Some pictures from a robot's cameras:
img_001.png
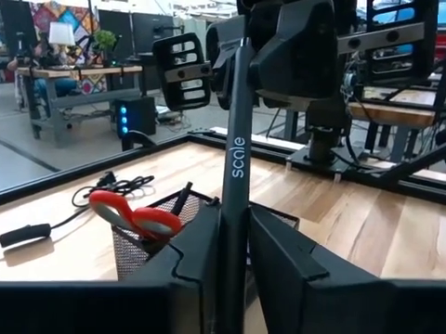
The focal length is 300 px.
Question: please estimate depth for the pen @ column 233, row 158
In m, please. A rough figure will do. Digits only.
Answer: 0.11

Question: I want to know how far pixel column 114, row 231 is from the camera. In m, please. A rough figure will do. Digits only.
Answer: 0.27

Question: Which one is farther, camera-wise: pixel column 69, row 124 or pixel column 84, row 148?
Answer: pixel column 69, row 124

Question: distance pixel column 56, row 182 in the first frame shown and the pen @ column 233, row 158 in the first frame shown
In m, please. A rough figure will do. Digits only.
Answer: 0.57

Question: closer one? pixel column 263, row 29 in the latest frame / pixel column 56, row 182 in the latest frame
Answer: pixel column 263, row 29 in the latest frame

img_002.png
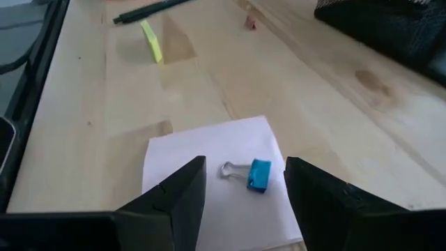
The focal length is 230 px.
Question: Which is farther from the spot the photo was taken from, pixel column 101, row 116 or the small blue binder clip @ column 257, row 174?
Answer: pixel column 101, row 116

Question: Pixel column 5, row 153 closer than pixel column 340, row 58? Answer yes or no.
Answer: Yes.

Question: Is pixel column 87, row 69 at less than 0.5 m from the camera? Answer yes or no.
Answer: Yes.

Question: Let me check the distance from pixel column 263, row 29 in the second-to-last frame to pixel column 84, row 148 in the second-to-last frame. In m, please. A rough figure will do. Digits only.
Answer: 3.60

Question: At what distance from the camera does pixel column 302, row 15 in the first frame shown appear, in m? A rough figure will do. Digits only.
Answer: 0.17

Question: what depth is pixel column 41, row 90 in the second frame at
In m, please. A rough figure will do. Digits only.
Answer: 0.19

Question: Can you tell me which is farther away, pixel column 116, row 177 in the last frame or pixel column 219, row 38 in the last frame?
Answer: pixel column 219, row 38 in the last frame

